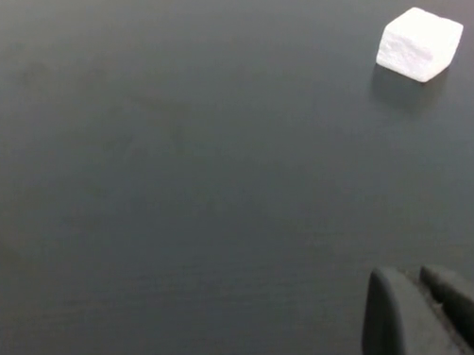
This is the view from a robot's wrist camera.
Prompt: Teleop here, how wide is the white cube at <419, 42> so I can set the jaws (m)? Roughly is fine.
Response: 0.05 m

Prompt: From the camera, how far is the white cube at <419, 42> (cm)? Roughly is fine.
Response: 35 cm

